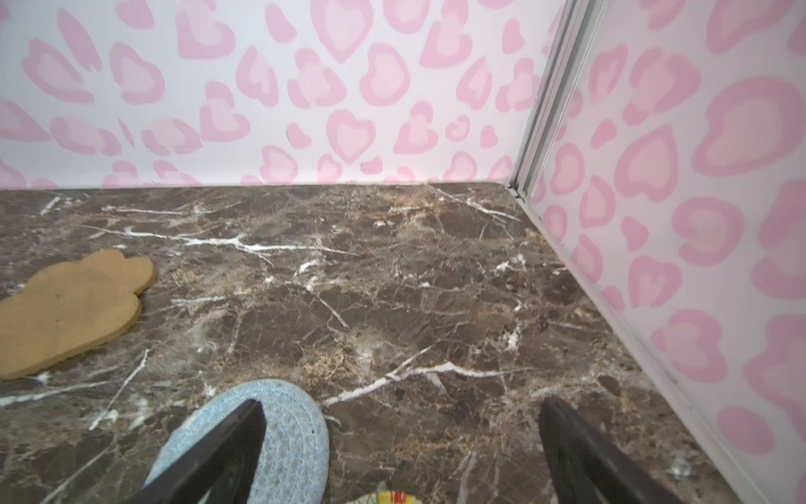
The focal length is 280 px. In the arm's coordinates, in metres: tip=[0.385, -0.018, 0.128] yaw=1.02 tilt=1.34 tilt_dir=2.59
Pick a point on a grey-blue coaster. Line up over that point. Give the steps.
Grey-blue coaster: at (295, 452)
Spot straight below the gripper: (391, 501)
Offset right in the picture ≈ -0.061 m
Offset up in the picture ≈ 0.021 m
Picture right, in the arm's axes = (cos(yaw), sin(yaw)) = (cos(1.02), sin(1.02)) = (0.523, 0.852)
Picture up, in the arm's axes = (-sin(yaw), cos(yaw)) = (-0.852, 0.523)
Move = offset right × picture right + offset up × picture up = -0.061 × (0.523, 0.852) + 0.021 × (-0.852, 0.523) = (-0.050, -0.041) m
Goal = tip + move = (0.385, -0.018) + (-0.050, -0.041) = (0.335, -0.059) m
Length of the move = √((-0.050)² + (-0.041)²) = 0.065 m
Lined up before the move (within 0.02 m)? 0.065 ≥ 0.02, so no
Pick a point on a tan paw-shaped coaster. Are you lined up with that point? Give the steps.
Tan paw-shaped coaster: at (77, 305)
Spot straight below the gripper: (391, 501)
Offset right in the picture ≈ -0.279 m
Offset up in the picture ≈ 0.124 m
Picture right, in the arm's axes = (cos(yaw), sin(yaw)) = (cos(1.02), sin(1.02)) = (0.523, 0.852)
Picture up, in the arm's axes = (-sin(yaw), cos(yaw)) = (-0.852, 0.523)
Move = offset right × picture right + offset up × picture up = -0.279 × (0.523, 0.852) + 0.124 × (-0.852, 0.523) = (-0.252, -0.173) m
Goal = tip + move = (0.385, -0.018) + (-0.252, -0.173) = (0.133, -0.191) m
Length of the move = √((-0.252)² + (-0.173)²) = 0.306 m
Lined up (within 0.02 m)? 0.306 ≥ 0.02, so no
